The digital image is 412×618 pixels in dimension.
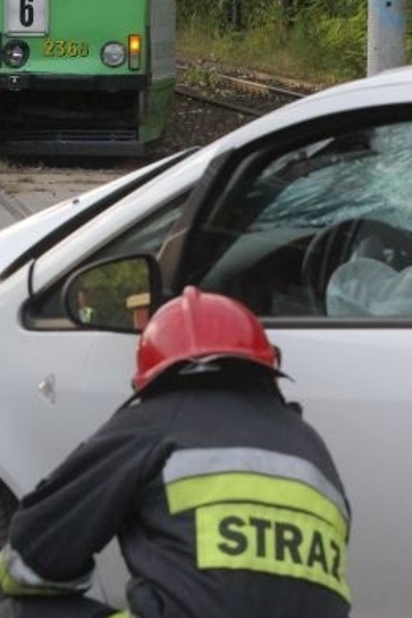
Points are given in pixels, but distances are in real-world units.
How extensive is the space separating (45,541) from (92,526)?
14cm

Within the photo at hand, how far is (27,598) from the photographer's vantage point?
8.05 meters

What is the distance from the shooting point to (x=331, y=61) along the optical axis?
230ft

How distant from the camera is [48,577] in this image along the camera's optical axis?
25.8 feet

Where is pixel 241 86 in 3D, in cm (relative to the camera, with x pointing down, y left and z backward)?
(-331, -53, -5945)

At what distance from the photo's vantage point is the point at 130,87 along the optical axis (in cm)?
3676

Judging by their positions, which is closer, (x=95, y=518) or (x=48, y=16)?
(x=95, y=518)

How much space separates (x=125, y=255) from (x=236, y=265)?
349 millimetres

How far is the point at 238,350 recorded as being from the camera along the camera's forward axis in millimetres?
7626

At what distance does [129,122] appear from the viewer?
124 feet

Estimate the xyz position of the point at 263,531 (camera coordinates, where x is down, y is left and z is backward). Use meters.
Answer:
(0.42, -0.11, -7.48)

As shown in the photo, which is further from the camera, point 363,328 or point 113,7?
point 113,7

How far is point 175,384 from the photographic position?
25.3 ft

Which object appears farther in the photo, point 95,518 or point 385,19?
point 385,19

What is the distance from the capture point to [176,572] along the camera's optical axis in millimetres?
7552

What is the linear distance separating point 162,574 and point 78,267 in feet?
7.90

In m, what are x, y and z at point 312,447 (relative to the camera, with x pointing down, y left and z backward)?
(0.27, -0.20, -7.66)

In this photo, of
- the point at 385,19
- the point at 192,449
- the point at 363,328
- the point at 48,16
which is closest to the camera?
the point at 192,449

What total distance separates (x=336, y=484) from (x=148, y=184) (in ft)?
8.48

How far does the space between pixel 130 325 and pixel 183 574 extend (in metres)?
1.95

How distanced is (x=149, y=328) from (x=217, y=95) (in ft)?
159

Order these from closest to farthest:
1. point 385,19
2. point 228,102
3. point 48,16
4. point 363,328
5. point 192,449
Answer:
point 192,449
point 363,328
point 385,19
point 48,16
point 228,102

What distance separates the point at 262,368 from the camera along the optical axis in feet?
25.3
